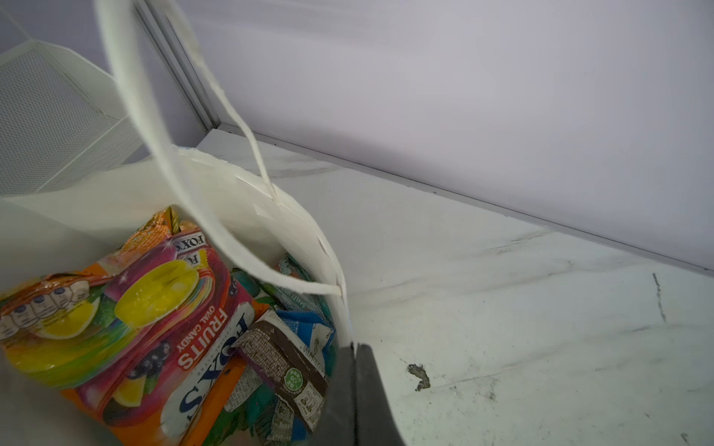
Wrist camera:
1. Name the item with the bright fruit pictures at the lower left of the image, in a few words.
A packet of Fox's candy
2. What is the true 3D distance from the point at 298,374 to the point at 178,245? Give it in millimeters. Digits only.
138
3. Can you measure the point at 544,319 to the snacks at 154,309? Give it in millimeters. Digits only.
449
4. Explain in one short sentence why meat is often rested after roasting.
Resting helps the meat keep its juices when it is cut.
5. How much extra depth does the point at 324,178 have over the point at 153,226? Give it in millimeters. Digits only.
280
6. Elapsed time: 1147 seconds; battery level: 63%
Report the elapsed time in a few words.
1147 seconds
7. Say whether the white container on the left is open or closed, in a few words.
Open at the top
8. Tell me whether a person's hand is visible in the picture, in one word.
No
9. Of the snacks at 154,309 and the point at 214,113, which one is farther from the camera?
point at 214,113
